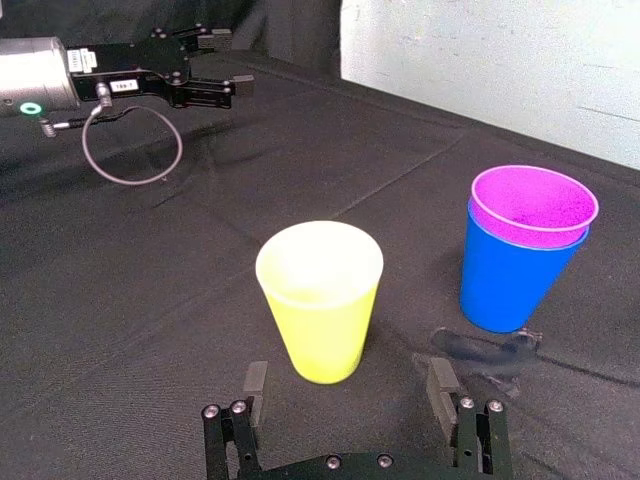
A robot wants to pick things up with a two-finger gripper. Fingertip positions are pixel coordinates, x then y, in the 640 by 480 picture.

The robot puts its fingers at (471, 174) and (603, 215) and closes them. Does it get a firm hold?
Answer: No

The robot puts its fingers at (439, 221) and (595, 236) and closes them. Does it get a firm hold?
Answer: Yes

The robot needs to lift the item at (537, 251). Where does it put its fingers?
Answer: [[446, 216], [598, 259]]

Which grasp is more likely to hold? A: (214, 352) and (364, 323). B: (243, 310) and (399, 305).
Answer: B

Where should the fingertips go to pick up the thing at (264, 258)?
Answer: [[243, 305], [398, 293]]

